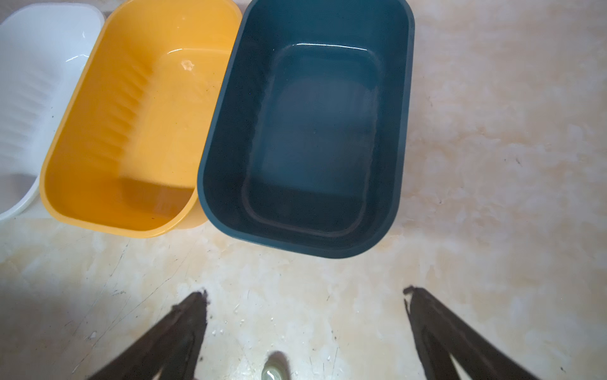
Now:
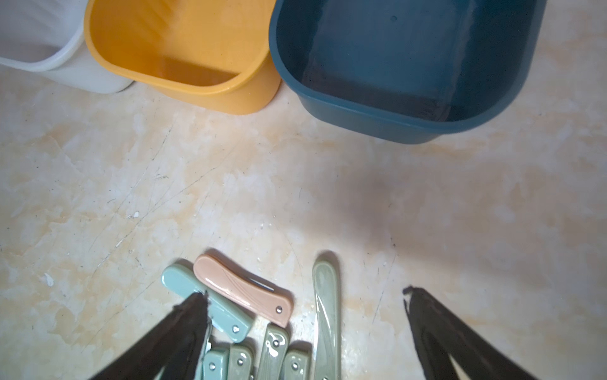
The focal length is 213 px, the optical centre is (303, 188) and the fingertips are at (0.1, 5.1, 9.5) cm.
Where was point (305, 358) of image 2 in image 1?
out of view
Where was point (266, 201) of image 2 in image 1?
[218, 307]
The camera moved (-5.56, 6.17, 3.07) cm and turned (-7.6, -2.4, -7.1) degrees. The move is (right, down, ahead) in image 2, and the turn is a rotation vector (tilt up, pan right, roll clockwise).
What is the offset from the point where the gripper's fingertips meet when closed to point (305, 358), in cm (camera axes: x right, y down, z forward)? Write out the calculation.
Match in image 1: out of view, so can't triangulate
Depth by eye ≈ 17.9 cm
Right of the camera ≈ 0.2 cm
Down from the camera ≈ 13.4 cm
Offset = (right, down, depth) - fingertips = (0.2, 13.4, 17.9) - (0.1, 5.1, 9.5) = (0.1, 8.3, 8.4) cm
Between the fingers? no
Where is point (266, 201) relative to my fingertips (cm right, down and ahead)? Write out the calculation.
Match in image 1: (218, 307)
Lens distortion: small, but non-square pixels can throw off triangulation
Depth by eye ≈ 20.8 cm
Right of the camera = (x - centre x) × depth / focal length = (266 - 303) × 20.8 / 213 = -3.6 cm
Down from the camera = (y - centre y) × depth / focal length = (201 - 188) × 20.8 / 213 = 1.3 cm
Offset = (right, down, depth) - fingertips = (-3.6, 1.3, 20.8) - (0.1, 5.1, 9.5) = (-3.7, -3.8, 11.3) cm
Between the fingers? no
